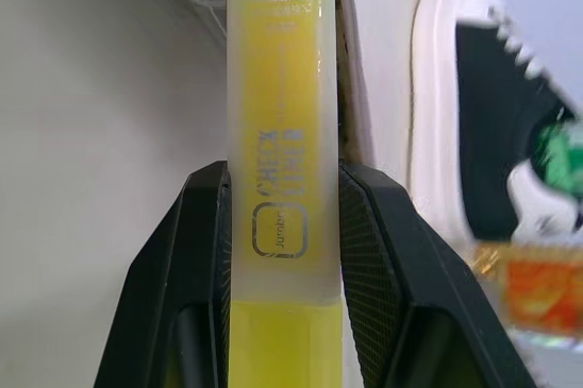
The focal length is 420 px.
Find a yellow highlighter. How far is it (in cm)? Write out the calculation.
Pixel: (286, 307)
Opposite edges: (231, 175), (336, 175)
Size in the image = 336 − 231 = 105 px
Real size ≈ 2.2 cm
Distance from the camera = focal length × real size ÷ size in the image = 420 × 2.2 ÷ 105 = 8.8 cm
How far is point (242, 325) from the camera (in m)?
0.09
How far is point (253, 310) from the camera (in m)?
0.09
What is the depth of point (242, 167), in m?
0.09
